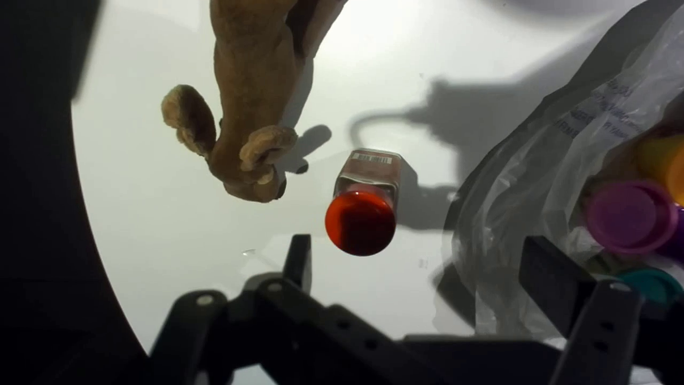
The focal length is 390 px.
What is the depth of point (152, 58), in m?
0.336
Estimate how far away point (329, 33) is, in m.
0.304
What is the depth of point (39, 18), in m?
0.340
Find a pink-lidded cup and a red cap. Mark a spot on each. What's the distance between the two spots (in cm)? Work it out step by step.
Pink-lidded cup: at (632, 220), depth ≈ 25.9 cm
Red cap: at (359, 215), depth ≈ 23.8 cm
Gap across the image ≈ 18.1 cm
Depth gap = 25.9 - 23.8 = 2.1 cm
Straight-line distance = √(gap across the image² + depth gap²) = √(18.1² + 2.1²) = 18.2 cm
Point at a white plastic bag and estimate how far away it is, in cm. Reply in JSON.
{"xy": [561, 147], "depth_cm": 26.3}
